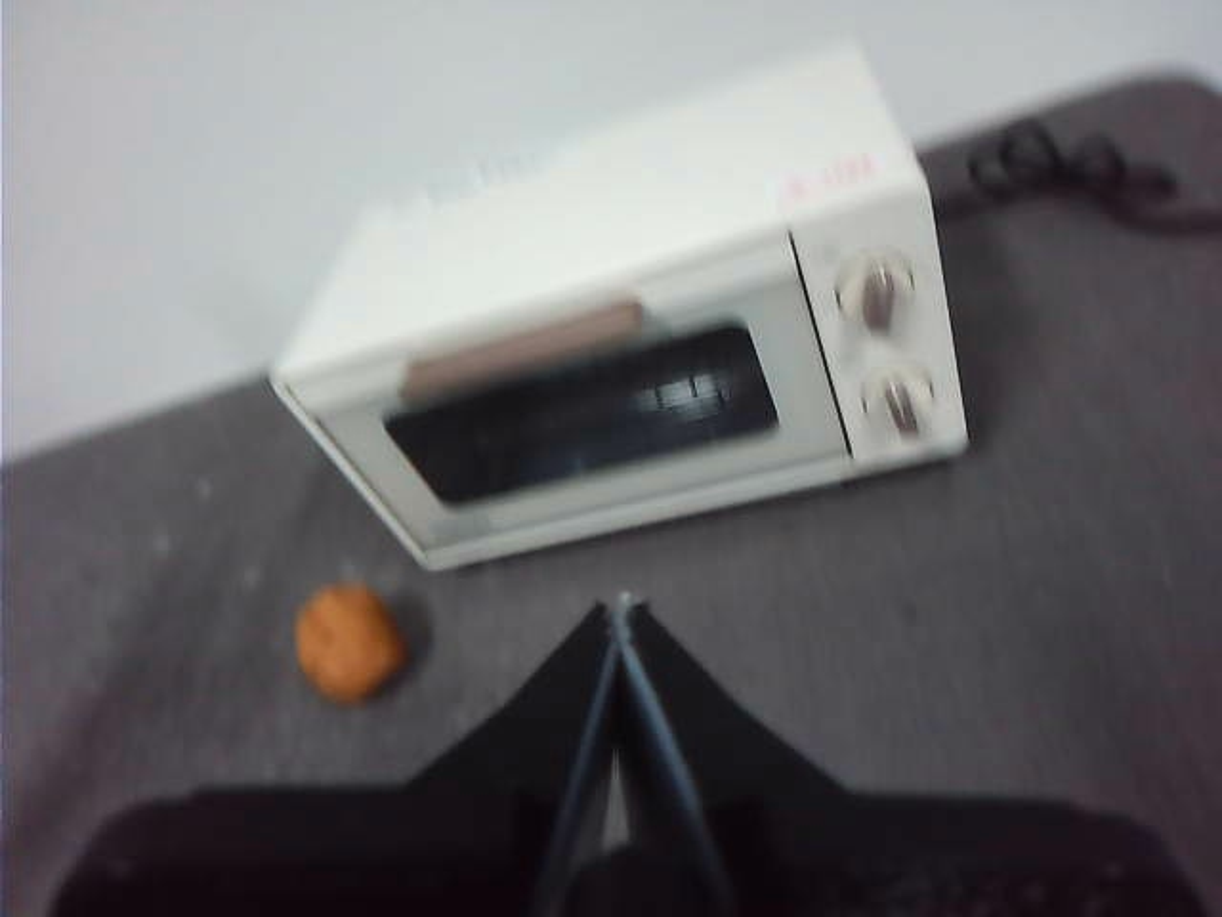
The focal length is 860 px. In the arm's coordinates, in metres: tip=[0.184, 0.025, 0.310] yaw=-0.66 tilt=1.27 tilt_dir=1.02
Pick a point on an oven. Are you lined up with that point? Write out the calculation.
Oven: at (631, 316)
Going straight down, the gripper lands: below the picture
Offset right in the picture ~ -0.034 m
Offset up in the picture ~ 0.284 m
Picture right, in the arm's axes = (cos(yaw), sin(yaw)) = (cos(-0.66), sin(-0.66)) = (0.790, -0.613)
Picture up, in the arm's axes = (-sin(yaw), cos(yaw)) = (0.613, 0.790)
Move = offset right * picture right + offset up * picture up = -0.034 * (0.790, -0.613) + 0.284 * (0.613, 0.790) = (0.147, 0.245) m
Goal = tip + move = (0.184, 0.025) + (0.147, 0.245) = (0.331, 0.270) m
Length of the move = sqrt(0.147**2 + 0.245**2) = 0.286 m
Lined up (within 0.02 m)? 0.286 >= 0.02, so no
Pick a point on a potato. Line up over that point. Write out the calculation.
Potato: at (350, 639)
Going straight down, the gripper lands: below the picture
Offset right in the picture ~ -0.260 m
Offset up in the picture ~ 0.249 m
Picture right, in the arm's axes = (cos(yaw), sin(yaw)) = (cos(-0.66), sin(-0.66)) = (0.790, -0.613)
Picture up, in the arm's axes = (-sin(yaw), cos(yaw)) = (0.613, 0.790)
Move = offset right * picture right + offset up * picture up = -0.260 * (0.790, -0.613) + 0.249 * (0.613, 0.790) = (-0.053, 0.356) m
Goal = tip + move = (0.184, 0.025) + (-0.053, 0.356) = (0.131, 0.381) m
Length of the move = sqrt((-0.053)**2 + 0.356**2) = 0.360 m
Lined up already (within 0.02 m)? 0.360 >= 0.02, so no
